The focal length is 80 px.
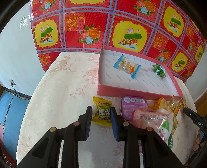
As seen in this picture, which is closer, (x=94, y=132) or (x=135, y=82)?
(x=94, y=132)

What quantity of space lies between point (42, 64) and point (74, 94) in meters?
0.293

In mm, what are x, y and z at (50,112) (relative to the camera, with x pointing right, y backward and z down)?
(-88, -114, 43)

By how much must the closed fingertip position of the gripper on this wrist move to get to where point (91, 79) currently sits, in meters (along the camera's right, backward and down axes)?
(-0.019, -0.045, -0.054)

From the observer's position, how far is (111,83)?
0.174m

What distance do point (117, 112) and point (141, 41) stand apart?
238 mm

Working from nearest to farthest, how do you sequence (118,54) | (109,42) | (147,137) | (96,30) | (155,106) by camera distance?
1. (147,137)
2. (155,106)
3. (96,30)
4. (109,42)
5. (118,54)

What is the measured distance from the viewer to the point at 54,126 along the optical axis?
103 mm

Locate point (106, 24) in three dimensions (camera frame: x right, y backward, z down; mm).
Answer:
(17, -176, -186)

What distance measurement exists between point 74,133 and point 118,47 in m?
0.264

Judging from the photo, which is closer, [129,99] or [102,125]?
[102,125]

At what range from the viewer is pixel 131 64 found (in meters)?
0.201

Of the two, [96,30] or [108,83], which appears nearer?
[108,83]

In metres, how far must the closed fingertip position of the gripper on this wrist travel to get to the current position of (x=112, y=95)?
0.036

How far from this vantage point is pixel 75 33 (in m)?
0.199

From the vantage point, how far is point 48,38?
0.646ft

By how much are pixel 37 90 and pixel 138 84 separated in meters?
0.240

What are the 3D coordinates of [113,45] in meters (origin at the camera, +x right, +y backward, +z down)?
(0.045, -0.232, -0.141)

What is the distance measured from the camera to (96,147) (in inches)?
3.71

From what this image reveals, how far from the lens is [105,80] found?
17.7 cm

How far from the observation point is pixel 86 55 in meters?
0.237

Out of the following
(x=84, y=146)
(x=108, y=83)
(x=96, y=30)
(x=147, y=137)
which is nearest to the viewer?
(x=147, y=137)

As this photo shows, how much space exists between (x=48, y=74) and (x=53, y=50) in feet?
0.468

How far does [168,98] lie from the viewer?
15.1 cm

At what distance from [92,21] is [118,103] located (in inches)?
9.08

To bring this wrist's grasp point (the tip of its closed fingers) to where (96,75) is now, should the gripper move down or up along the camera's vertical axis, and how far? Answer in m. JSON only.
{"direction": "up", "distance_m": 0.064}

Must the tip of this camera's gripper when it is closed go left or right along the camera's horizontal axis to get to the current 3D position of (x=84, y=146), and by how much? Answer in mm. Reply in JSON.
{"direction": "left", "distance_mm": 23}
